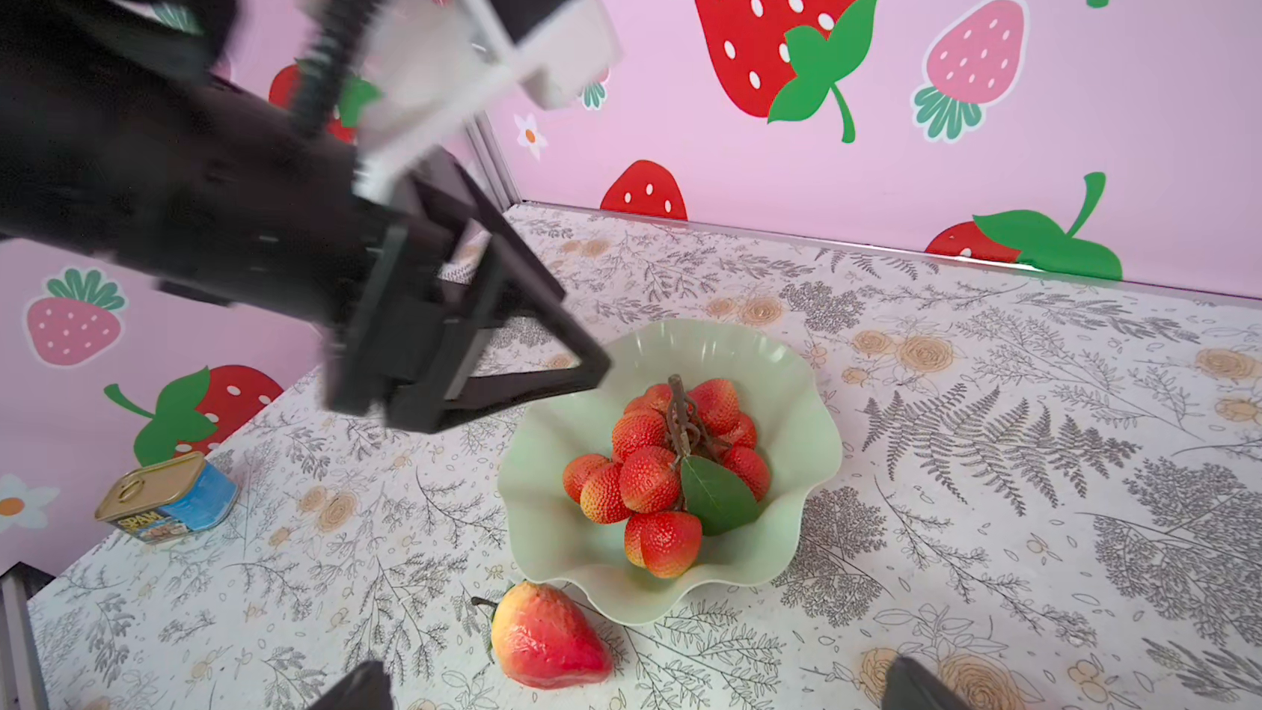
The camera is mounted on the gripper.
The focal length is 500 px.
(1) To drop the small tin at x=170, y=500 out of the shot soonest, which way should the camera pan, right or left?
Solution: Right.
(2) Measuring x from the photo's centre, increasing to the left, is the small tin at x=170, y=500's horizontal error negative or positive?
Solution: Positive.
